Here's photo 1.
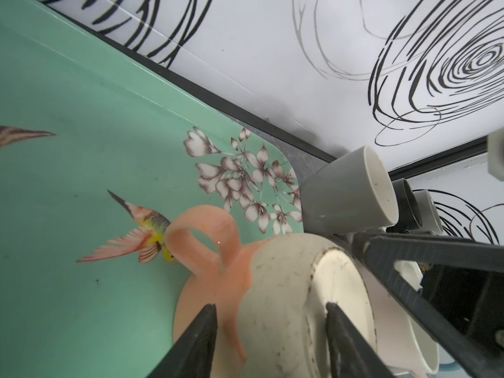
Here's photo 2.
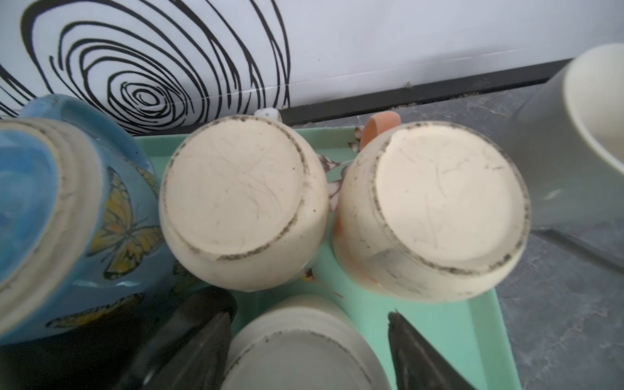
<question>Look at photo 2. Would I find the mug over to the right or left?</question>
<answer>Right.</answer>
